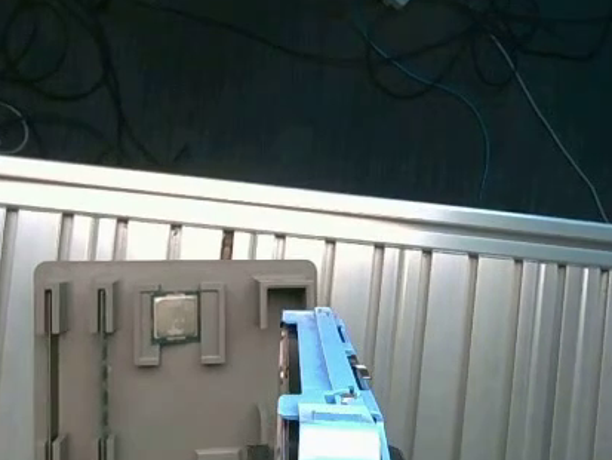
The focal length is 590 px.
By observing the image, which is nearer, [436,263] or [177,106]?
[436,263]

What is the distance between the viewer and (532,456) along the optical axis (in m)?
0.479

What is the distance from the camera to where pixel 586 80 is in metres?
1.428

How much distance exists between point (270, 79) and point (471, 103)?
476mm

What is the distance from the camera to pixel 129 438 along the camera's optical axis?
42.5 centimetres

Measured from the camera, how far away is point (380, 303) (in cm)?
46.6

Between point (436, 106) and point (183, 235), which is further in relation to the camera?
point (436, 106)

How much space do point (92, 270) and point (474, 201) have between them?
1.107 meters

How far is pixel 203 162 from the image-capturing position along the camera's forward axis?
127.7 centimetres

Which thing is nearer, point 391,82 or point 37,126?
point 37,126

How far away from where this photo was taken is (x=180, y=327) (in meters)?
0.428

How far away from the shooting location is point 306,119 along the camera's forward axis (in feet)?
4.318

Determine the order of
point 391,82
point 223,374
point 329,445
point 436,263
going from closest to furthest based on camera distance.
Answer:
point 329,445, point 223,374, point 436,263, point 391,82

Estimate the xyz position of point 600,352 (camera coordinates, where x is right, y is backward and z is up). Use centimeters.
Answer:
(25.0, -49.3, -10.4)

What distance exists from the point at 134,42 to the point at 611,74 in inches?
44.53

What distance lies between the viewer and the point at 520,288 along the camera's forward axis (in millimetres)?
484

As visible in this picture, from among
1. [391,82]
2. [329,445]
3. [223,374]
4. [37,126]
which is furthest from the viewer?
[391,82]

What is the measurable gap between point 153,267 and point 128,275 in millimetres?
19

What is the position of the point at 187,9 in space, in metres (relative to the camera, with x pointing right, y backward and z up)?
(-0.257, -1.277, 0.476)

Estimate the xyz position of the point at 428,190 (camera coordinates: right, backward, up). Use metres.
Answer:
(0.284, -1.361, 0.090)

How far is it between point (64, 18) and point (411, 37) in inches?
30.03

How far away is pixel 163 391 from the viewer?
1.409ft

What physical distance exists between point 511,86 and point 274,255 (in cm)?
113.2
